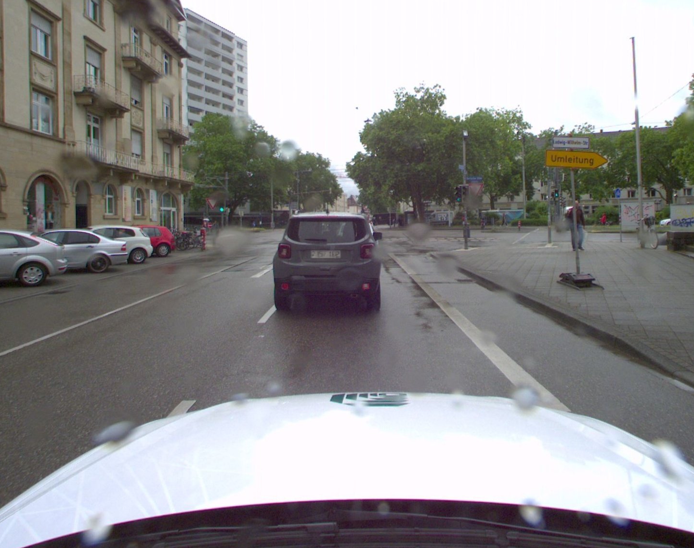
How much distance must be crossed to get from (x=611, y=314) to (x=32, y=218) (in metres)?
23.6

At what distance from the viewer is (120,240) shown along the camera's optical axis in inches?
633

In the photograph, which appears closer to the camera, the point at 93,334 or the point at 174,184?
the point at 93,334

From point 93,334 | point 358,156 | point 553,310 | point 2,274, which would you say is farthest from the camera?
point 358,156

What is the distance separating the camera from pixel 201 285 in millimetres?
12131

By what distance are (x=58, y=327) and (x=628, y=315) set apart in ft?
27.8

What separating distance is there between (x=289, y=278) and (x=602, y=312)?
4616 mm

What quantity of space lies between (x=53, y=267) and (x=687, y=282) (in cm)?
1494

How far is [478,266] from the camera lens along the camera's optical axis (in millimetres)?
13663

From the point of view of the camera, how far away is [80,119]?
2454cm

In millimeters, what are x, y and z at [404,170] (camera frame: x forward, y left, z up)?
(62749, -7959, 14187)

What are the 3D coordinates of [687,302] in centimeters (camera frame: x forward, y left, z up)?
(703, -518, -42)

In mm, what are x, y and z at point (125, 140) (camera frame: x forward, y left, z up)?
(28786, 13761, 8288)

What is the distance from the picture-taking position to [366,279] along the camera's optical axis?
7262mm

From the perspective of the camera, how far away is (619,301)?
7396mm

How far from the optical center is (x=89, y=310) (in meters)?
9.04

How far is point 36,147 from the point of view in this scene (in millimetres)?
21231

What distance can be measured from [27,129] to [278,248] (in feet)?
64.4

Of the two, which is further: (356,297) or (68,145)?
(68,145)

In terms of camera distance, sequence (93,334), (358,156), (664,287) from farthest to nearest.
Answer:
1. (358,156)
2. (664,287)
3. (93,334)

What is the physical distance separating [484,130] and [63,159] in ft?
174

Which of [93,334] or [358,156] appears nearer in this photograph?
[93,334]

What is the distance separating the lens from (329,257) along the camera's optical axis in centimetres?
726
